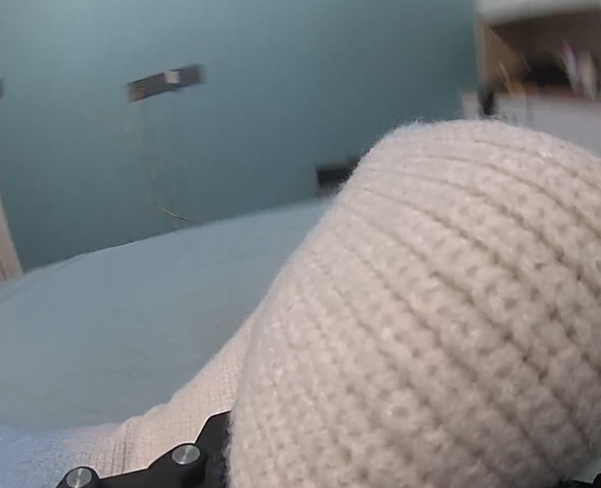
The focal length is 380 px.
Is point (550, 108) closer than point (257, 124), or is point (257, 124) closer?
point (550, 108)

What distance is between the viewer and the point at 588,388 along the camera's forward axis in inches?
1.78

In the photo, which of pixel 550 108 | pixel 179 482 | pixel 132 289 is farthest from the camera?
pixel 550 108

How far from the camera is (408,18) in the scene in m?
1.536

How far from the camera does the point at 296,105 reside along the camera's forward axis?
5.366ft

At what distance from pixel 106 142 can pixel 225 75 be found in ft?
2.087

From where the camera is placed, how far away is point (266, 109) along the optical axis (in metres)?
1.625

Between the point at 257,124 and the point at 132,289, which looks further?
the point at 257,124

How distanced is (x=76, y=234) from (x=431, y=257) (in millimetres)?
2011

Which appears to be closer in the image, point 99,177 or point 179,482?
point 179,482

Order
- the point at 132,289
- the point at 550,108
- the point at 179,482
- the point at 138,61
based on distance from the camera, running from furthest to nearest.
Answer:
1. the point at 138,61
2. the point at 550,108
3. the point at 132,289
4. the point at 179,482

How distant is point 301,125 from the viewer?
5.475 feet

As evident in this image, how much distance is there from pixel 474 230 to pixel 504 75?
210.4 cm

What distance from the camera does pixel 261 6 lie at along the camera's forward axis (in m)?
1.445

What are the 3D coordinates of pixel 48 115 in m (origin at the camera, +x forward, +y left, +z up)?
(1.456, 1.254, 0.660)

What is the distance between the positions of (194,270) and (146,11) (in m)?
1.492

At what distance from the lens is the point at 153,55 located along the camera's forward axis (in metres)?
1.456

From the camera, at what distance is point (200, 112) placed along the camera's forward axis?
1587 mm

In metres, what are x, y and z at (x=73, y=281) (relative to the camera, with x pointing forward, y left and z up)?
(0.604, 0.429, -0.056)

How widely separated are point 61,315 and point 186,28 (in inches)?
57.04

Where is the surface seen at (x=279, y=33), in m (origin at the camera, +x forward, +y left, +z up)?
(1.505, 0.122, 0.957)

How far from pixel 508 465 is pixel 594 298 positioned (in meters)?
0.032

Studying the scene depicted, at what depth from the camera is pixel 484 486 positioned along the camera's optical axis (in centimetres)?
4.7
